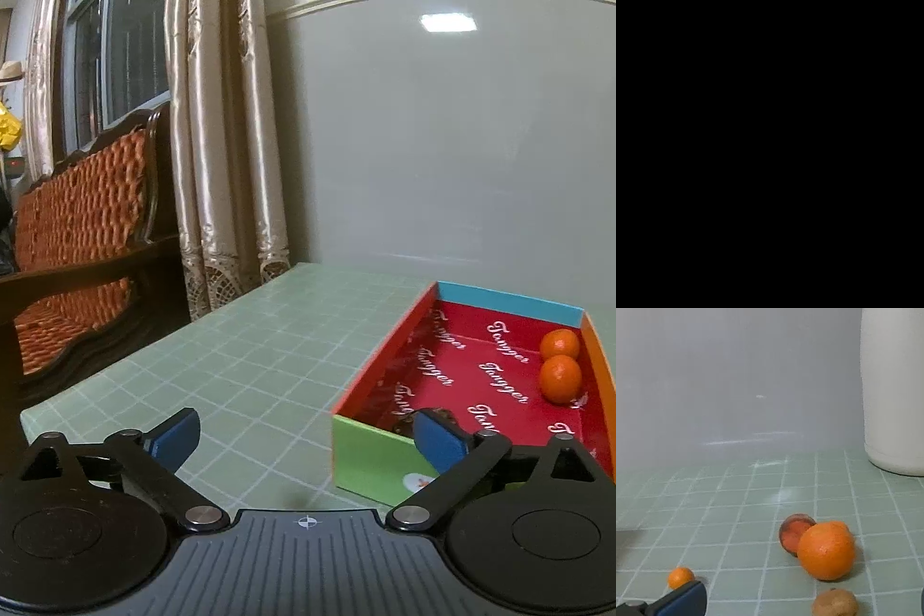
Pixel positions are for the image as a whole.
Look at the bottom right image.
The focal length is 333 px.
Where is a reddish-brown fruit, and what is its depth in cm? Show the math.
Location: (794, 532)
Edges: (784, 549), (804, 514)
Apparent span = √((804 − 784)² + (549 − 514)²) = 40 px
Real span ≈ 3.0 cm
Depth = focal length × real span ÷ apparent span = 333 × 3.0 ÷ 40 = 25.0 cm
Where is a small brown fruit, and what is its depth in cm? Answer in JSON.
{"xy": [836, 609], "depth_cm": 16.9}
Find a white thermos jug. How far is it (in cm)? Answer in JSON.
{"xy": [918, 380], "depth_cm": 30.0}
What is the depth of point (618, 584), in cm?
23.2
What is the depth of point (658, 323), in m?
0.396
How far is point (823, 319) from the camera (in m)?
0.393
